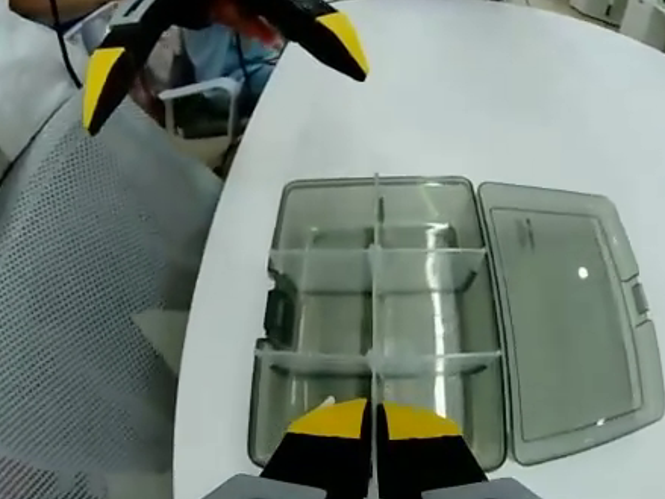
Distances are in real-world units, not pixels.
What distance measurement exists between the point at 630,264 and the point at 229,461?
0.943ft

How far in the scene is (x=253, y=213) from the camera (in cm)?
25.0

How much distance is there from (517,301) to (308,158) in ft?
0.663

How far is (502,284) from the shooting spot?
6.15 inches

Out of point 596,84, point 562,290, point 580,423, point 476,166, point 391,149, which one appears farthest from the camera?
point 596,84

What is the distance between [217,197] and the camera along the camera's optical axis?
0.913 ft

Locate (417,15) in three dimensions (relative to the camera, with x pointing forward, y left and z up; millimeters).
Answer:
(438, -132, 411)

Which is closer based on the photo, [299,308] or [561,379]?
[561,379]

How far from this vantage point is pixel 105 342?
0.175 m

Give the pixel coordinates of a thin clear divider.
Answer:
[382,387]

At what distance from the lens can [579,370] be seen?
12.8cm

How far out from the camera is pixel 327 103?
31.3cm

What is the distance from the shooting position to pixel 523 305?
0.151 m

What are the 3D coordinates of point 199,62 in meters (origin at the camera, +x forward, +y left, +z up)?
(0.837, 0.444, 0.589)

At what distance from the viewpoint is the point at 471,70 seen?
319 mm

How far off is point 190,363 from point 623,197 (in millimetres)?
381

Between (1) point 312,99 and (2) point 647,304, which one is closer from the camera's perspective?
(2) point 647,304

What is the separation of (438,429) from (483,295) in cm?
9.2
